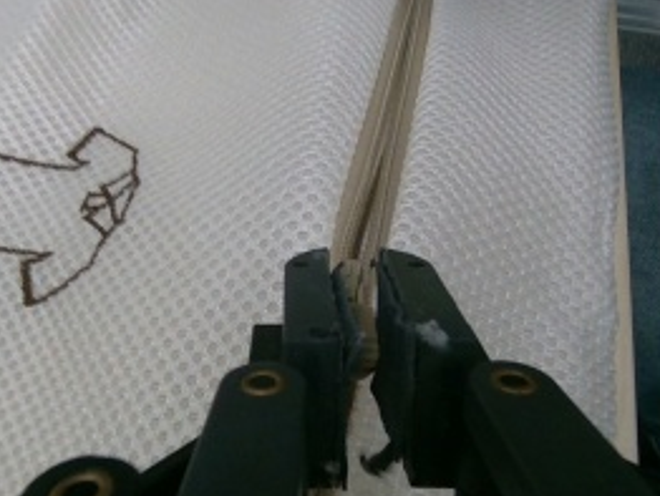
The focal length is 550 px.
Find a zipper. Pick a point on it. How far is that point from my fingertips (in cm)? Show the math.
Where the fingertips would meet: at (359, 288), depth ≈ 11.2 cm
Zipper: at (374, 174), depth ≈ 16.3 cm
Ahead = object depth - fingertip depth = 16.3 - 11.2 = 5.1 cm
Right of the fingertips ≈ 0.9 cm
Down from the fingertips ≈ -3.1 cm
Straight-line distance = √(ahead² + right² + down²) = √(5.1² + 0.9² + (-3.1)²) = 6.0 cm
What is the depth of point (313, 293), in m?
0.091
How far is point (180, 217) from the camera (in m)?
0.161
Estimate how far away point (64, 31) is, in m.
0.195
